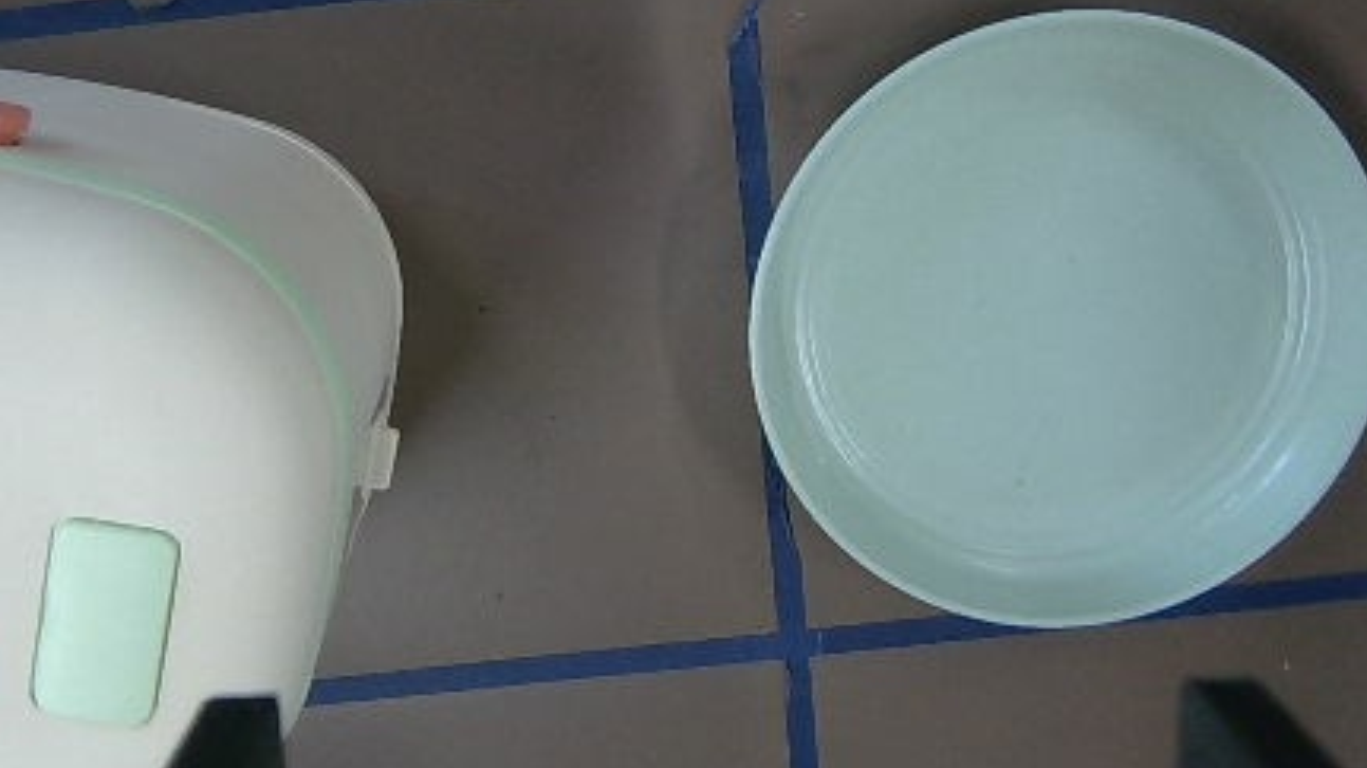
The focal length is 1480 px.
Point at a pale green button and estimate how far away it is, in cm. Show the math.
Pixel: (109, 585)
Edge pixels: (43, 613), (166, 631)
Size in pixels = sqrt((166 - 43)**2 + (631 - 613)**2) = 124 px
Actual size ~ 2.5 cm
Depth = focal length * actual size / size in pixels = 1480 * 2.5 / 124 = 29.8 cm
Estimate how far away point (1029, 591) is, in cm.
48.5
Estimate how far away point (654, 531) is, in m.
0.496
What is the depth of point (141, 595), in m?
0.300
